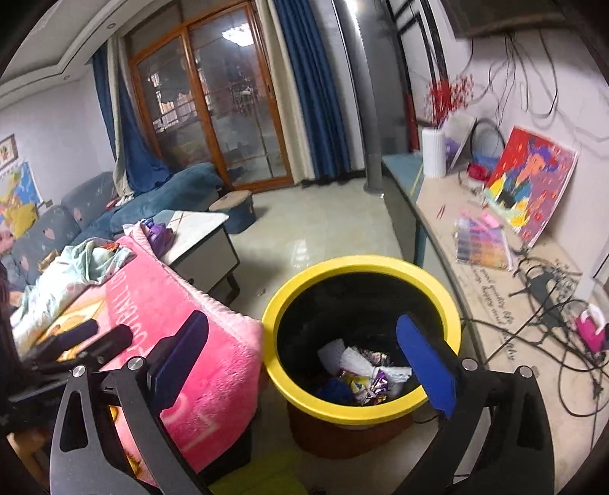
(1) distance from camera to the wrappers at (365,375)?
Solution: 1.2 feet
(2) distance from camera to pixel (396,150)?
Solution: 5.0 feet
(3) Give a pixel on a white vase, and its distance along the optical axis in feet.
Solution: (434,152), 2.4 feet
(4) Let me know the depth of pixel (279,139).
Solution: 6.9 feet
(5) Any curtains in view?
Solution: yes
